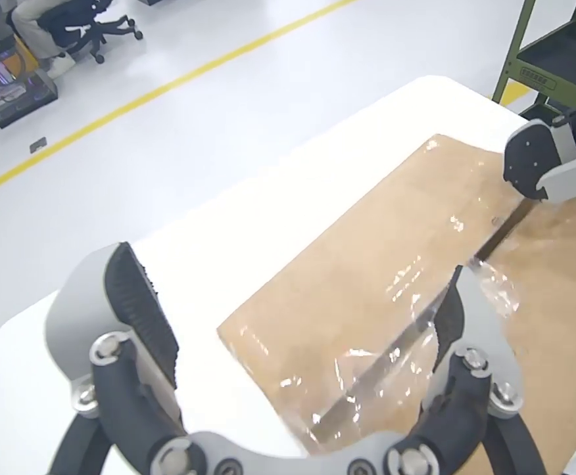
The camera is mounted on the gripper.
Q1. How far is it from the surface at x=88, y=439 over to the surface at x=105, y=46? Give it in m. Roughly is fine.
A1. 3.4

Q2. Say how far the surface at x=118, y=171 is from the surface at x=448, y=341. Give it in m. Roughly is fine.
A2. 1.9

Q3. What's the distance from my viewpoint to the surface at x=395, y=27? Give it in m. Roughly is fine.
A3. 2.0

Q4. the surface at x=105, y=46 further from lens than the surface at x=448, y=341
Yes or no?
A4. Yes.

